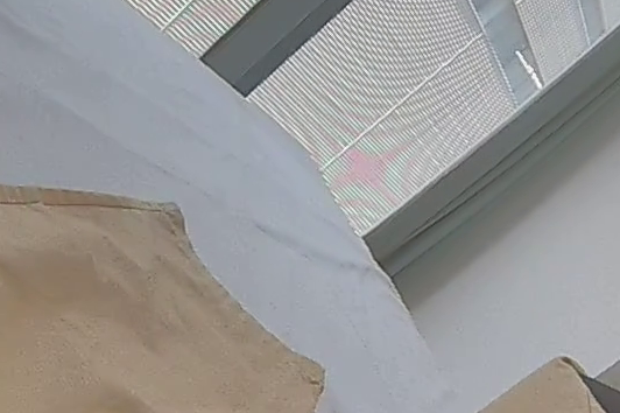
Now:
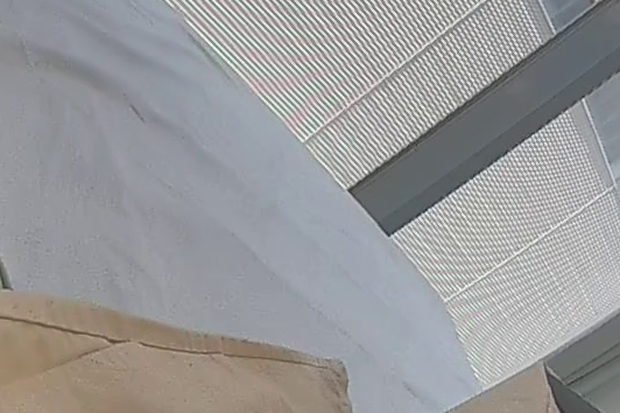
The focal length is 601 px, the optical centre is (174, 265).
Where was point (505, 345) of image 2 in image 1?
[386, 186]
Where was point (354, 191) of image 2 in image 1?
[206, 57]
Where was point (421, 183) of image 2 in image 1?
[274, 38]
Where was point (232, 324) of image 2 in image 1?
[54, 179]
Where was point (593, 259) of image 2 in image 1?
[451, 97]
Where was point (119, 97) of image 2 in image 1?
out of view
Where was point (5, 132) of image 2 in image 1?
out of view
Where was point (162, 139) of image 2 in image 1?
out of view
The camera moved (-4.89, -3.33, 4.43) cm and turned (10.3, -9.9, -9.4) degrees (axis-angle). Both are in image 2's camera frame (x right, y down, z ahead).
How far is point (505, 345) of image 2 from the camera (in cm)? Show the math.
In image 1: (386, 186)
Lens distortion: too large to triangulate
Depth ≈ 183.7 cm
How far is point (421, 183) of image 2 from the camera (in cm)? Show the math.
In image 1: (274, 38)
Lens distortion: too large to triangulate
Depth ≈ 144.0 cm
